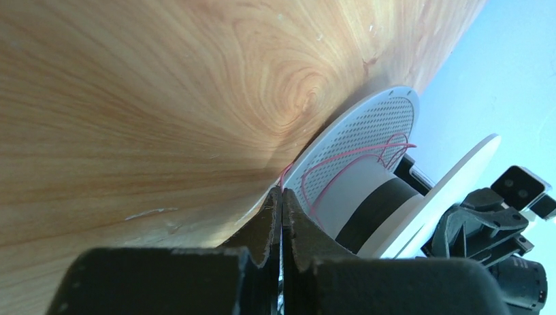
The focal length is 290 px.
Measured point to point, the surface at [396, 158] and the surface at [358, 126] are 115 mm apart.
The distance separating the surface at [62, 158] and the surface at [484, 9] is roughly 841 mm.
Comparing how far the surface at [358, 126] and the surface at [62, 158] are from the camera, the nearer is the surface at [62, 158].
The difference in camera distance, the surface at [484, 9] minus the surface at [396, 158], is 364 mm.
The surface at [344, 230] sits 192 mm from the camera.
